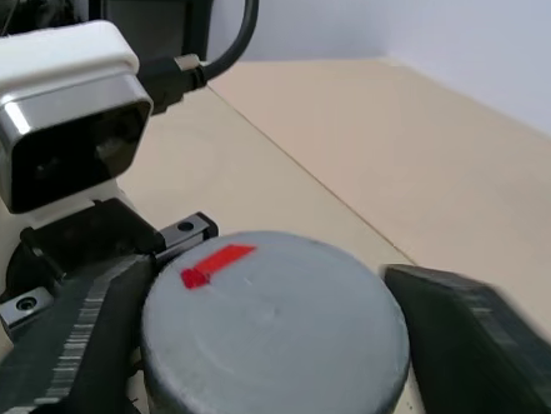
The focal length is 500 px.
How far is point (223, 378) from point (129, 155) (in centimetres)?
10.0

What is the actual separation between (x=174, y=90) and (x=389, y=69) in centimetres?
74.4

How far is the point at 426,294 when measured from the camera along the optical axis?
3.59 inches

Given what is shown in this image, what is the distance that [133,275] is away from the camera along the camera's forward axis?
9.5 centimetres

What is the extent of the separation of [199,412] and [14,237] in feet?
0.390

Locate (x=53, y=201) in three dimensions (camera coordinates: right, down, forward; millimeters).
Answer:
(-70, -2, 150)

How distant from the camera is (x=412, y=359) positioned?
0.306 ft

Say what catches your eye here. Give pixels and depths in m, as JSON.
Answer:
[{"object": "lid", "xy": [275, 345], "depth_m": 0.083}]

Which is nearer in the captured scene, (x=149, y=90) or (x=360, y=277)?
(x=360, y=277)

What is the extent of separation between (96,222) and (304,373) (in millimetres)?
108

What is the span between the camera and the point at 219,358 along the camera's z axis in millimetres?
80

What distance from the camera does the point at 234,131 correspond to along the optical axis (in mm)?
538

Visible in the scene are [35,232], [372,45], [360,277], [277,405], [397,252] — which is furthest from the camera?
[372,45]

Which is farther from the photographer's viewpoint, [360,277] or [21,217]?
[21,217]

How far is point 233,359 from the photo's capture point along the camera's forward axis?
0.080 metres

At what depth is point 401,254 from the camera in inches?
15.52

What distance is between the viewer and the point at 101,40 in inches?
5.18

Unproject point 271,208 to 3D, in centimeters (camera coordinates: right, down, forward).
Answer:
(-0.4, 0.1, 42.4)
